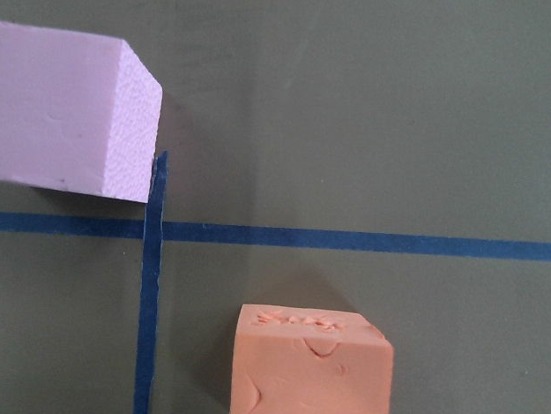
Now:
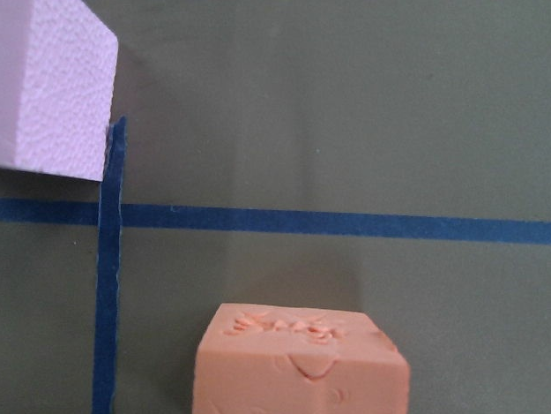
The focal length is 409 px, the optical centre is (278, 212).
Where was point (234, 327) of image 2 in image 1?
[258, 320]
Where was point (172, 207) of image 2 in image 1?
[203, 224]
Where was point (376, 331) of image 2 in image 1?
[368, 325]
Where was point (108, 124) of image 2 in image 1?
[153, 157]
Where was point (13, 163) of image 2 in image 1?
[101, 192]
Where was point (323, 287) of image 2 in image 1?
[325, 291]
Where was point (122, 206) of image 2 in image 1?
[164, 223]
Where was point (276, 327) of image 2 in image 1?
[290, 321]
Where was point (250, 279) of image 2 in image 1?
[266, 284]
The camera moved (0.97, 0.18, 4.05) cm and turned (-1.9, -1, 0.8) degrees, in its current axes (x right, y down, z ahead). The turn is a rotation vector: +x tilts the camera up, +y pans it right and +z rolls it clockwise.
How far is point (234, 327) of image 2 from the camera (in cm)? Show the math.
Match in image 1: (258, 320)
Lens distortion: small
With the camera's turn undone = (258, 320) rotated by (1.9, 1, -0.8) degrees = (267, 306)
Parallax in x = 267 − 234 = 33 px
Pixels from centre = 267 − 278 = -11 px
Depth = (focal length × move right − pixels from centre × move ahead) ÷ parallax = (409 × 0.97 − (-11) × 4.05) ÷ 33 = (396.73 − (-44.55)) ÷ 33 = 441.28 ÷ 33 = 13.4 cm
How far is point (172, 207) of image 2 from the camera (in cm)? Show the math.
Match in image 1: (203, 224)
Lens distortion: small
With the camera's turn undone = (203, 224) rotated by (1.9, 1, -0.8) degrees = (210, 211)
Parallax in x = 210 − 172 = 38 px
Pixels from centre = 210 − 278 = -68 px
Depth = (focal length × move right − pixels from centre × move ahead) ÷ parallax = (409 × 0.97 − (-68) × 4.05) ÷ 38 = (396.73 − (-275.4)) ÷ 38 = 672.13 ÷ 38 = 17.7 cm
